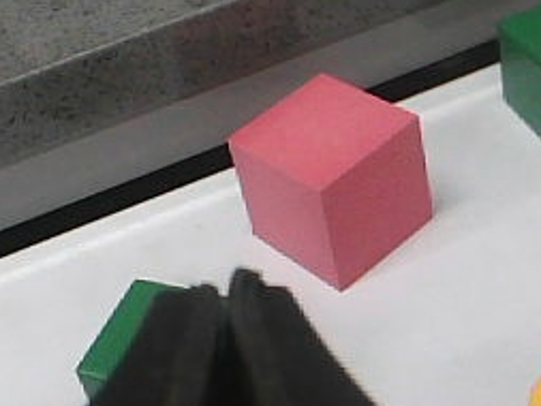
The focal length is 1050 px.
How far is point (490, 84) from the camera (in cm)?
54.9
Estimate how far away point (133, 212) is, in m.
0.532
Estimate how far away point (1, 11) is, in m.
0.531
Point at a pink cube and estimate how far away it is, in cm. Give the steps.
Position in the image: (330, 163)
Edges: (279, 103), (394, 247)
Size in the image = sqrt((394 - 279)^2 + (247 - 103)^2) = 184 px
Actual size ≈ 8.1 cm
Distance from the camera = focal length * actual size / size in the image = 1050 * 8.1 / 184 = 46.2 cm
